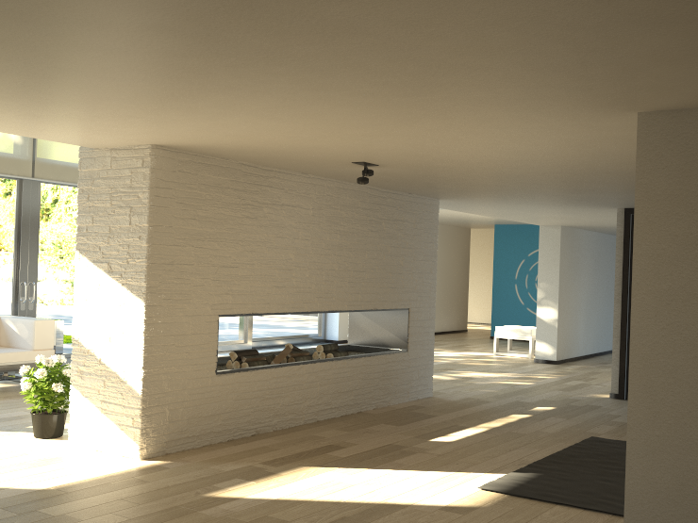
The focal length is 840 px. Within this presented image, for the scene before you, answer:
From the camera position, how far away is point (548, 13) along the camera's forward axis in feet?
7.63

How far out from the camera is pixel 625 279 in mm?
8440

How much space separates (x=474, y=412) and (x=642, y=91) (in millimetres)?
4598

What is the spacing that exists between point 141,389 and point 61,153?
198 inches

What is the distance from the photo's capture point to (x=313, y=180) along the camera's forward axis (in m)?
6.56

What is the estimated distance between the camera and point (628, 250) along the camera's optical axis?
8.43m

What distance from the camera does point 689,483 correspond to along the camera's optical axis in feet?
11.4

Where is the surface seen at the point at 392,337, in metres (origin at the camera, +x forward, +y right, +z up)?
(7.93, 0.42, -0.73)

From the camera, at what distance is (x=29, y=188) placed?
9097 millimetres

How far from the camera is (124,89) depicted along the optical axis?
357 cm

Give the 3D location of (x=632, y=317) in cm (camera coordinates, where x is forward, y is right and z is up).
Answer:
(362, 123, -24)

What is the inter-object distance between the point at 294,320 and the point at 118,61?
10350 millimetres

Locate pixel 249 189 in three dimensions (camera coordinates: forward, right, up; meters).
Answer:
(5.96, -0.71, 0.51)

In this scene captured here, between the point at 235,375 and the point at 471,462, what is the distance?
1731mm

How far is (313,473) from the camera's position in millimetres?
4979

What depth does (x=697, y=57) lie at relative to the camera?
2719 mm

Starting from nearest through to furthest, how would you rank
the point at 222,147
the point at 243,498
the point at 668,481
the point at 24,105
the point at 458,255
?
the point at 668,481
the point at 24,105
the point at 243,498
the point at 222,147
the point at 458,255

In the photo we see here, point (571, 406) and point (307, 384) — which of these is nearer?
point (307, 384)

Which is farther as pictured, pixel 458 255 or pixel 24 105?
pixel 458 255

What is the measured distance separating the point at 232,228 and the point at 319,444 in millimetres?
1617

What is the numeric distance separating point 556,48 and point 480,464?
11.0 ft

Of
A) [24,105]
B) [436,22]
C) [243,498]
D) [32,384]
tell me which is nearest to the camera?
[436,22]

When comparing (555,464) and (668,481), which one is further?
(555,464)
